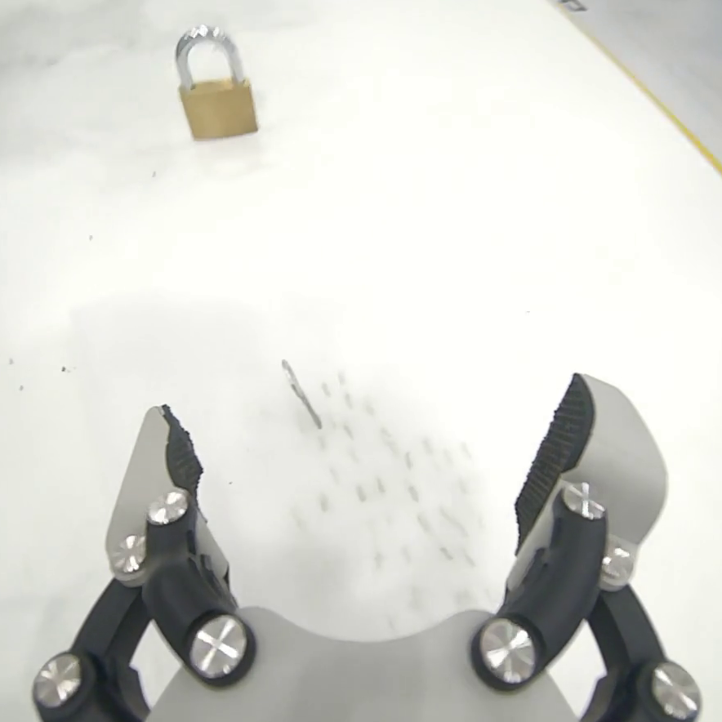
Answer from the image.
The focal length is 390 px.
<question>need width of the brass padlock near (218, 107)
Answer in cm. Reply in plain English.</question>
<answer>4.0 cm, roughly.</answer>
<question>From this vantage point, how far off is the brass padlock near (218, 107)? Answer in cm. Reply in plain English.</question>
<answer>It's roughly 24.6 cm from the lens.</answer>
